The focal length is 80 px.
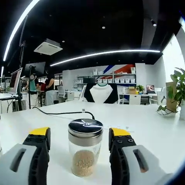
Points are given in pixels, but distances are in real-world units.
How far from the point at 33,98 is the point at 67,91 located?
1.905 meters

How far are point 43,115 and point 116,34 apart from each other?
3.288m

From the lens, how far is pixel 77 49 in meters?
3.538

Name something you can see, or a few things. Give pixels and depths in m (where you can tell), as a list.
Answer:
- black cable (61,113)
- white desk (150,126)
- seasoning bottle (84,147): 0.094 m

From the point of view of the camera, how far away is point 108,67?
526.4cm

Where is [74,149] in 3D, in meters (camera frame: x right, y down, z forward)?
(-0.024, 0.086, 0.098)

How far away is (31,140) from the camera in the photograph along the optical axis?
0.052 m

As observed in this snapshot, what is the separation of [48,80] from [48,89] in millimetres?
232

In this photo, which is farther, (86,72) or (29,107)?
(86,72)

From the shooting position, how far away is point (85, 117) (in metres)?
0.480

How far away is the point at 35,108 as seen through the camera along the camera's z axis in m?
0.575

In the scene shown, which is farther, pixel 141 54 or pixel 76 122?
pixel 141 54

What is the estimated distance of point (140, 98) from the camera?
7.534 feet

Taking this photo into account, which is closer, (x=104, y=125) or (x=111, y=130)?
(x=111, y=130)

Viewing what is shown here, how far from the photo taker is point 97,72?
17.616 ft

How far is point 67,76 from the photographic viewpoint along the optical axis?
572.7 centimetres

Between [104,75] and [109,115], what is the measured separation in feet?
16.207

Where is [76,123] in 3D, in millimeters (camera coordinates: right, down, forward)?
(-24, 50, 121)
